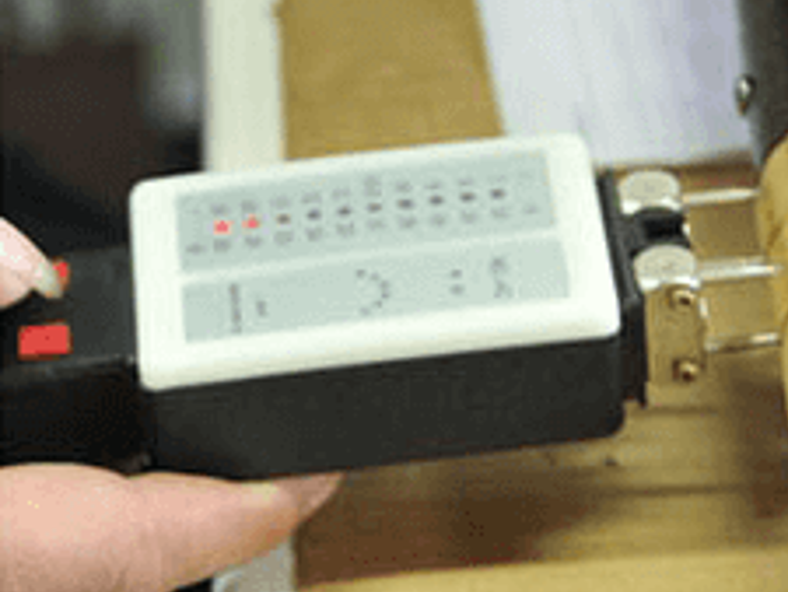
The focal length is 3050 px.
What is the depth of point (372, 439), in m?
0.518
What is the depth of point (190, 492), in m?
0.514
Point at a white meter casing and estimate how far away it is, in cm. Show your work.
Position in the image: (376, 306)
Endpoints: (138, 331), (614, 285)
Size in pixels = √((614 − 138)² + (331 − 285)²) = 478 px
Actual size ≈ 8.1 cm
Depth = focal length × actual size ÷ size in pixels = 3050 × 8.1 ÷ 478 = 51.7 cm
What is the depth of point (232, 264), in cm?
51.7
